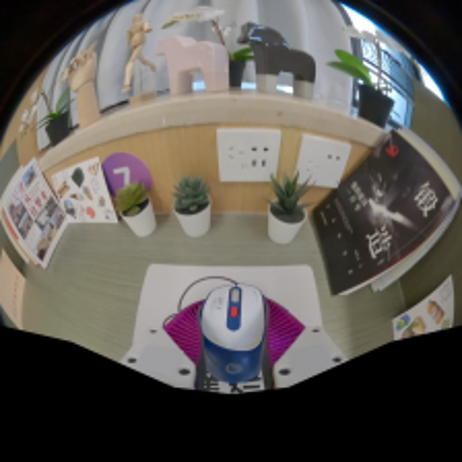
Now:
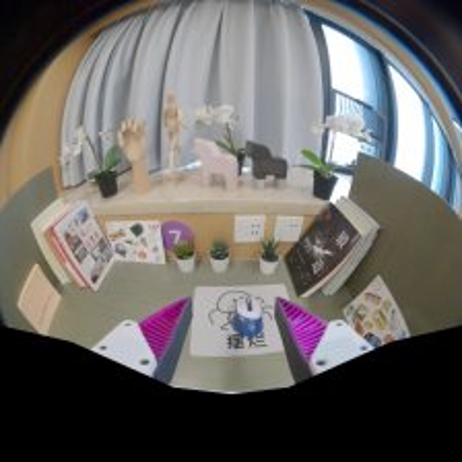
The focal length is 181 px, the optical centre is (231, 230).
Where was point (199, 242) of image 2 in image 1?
[158, 184]
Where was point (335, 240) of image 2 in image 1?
[412, 196]
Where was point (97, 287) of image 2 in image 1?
[46, 264]
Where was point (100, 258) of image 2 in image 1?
[47, 225]
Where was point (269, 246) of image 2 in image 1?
[287, 191]
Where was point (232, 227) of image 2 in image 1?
[214, 153]
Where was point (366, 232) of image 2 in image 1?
[455, 195]
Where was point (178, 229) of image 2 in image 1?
[125, 166]
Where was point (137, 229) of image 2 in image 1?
[78, 177]
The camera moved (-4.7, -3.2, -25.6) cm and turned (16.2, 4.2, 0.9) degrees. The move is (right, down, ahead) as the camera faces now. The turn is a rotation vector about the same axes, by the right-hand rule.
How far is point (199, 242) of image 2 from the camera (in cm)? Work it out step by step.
Match in image 1: (158, 184)
Lens distortion: too large to triangulate
Estimated depth ≈ 54.9 cm
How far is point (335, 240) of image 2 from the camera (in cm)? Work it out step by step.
Match in image 1: (412, 196)
Lens distortion: too large to triangulate
Estimated depth ≈ 41.3 cm
